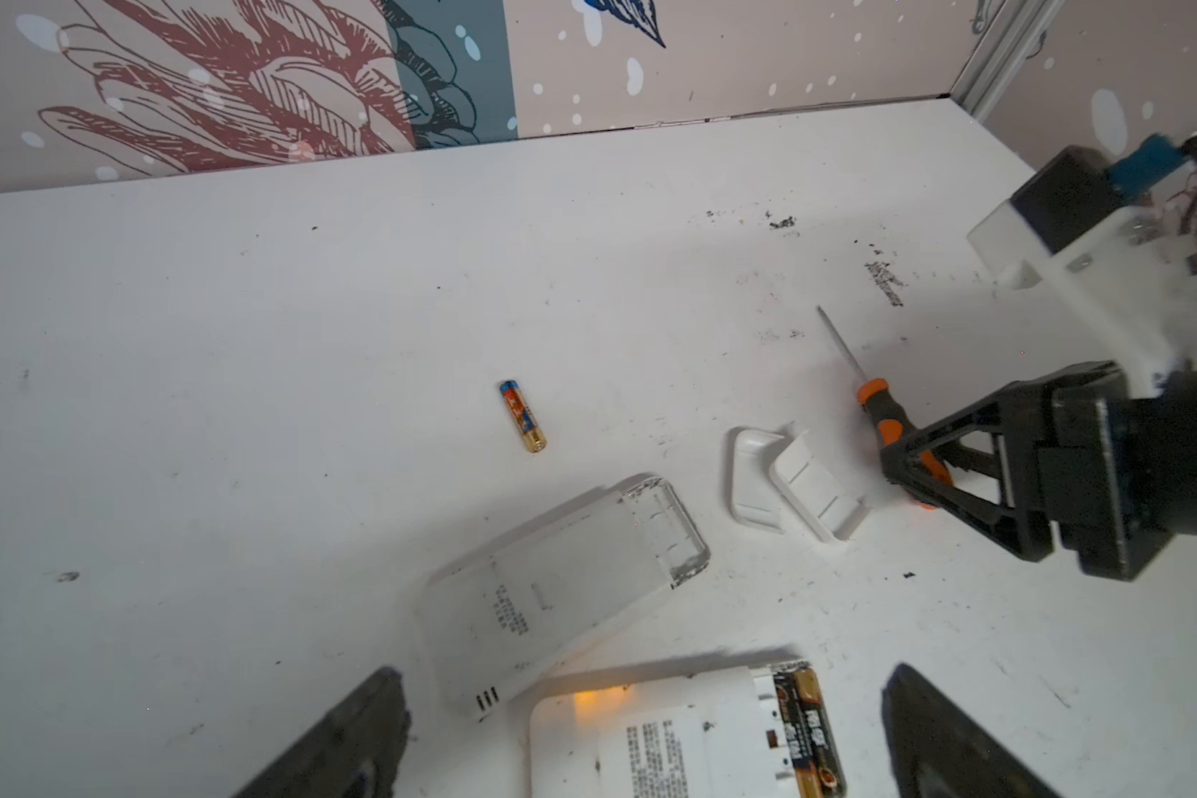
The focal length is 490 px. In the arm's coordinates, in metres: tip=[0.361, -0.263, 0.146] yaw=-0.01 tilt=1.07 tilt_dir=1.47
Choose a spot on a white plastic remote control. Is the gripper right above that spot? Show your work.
White plastic remote control: pixel (641, 767)
Going straight down, the gripper lands at: (591, 730)
Gap right in the image ≈ 0.019 m
Gap up in the image ≈ -0.012 m
Image right, in the arm's axes = (cos(yaw), sin(yaw)) = (cos(-0.01), sin(-0.01)) = (1.000, -0.010)
Image up, in the arm's axes = (-sin(yaw), cos(yaw)) = (0.010, 1.000)
Move = gap right × image right + gap up × image up = 0.019 × (1.000, -0.010) + (-0.012) × (0.010, 1.000) = (0.019, -0.012) m
Goal = tip + move = (0.361, -0.263) + (0.019, -0.012) = (0.380, -0.275) m
Distance to move = √(0.019² + (-0.012)²) = 0.022 m
Lined up (within 0.02 m)? 0.022 ≥ 0.02, so no
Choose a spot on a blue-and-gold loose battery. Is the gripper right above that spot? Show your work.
Blue-and-gold loose battery: pixel (522, 415)
Going straight down, the gripper lands at: (591, 730)
Gap right in the image ≈ -0.043 m
Gap up in the image ≈ 0.138 m
Image right, in the arm's axes = (cos(yaw), sin(yaw)) = (cos(-0.01), sin(-0.01)) = (1.000, -0.010)
Image up, in the arm's axes = (-sin(yaw), cos(yaw)) = (0.010, 1.000)
Move = gap right × image right + gap up × image up = -0.043 × (1.000, -0.010) + 0.138 × (0.010, 1.000) = (-0.042, 0.138) m
Goal = tip + move = (0.361, -0.263) + (-0.042, 0.138) = (0.319, -0.125) m
Distance to move = √((-0.042)² + 0.138²) = 0.144 m
Lined up (within 0.02 m)? 0.144 ≥ 0.02, so no
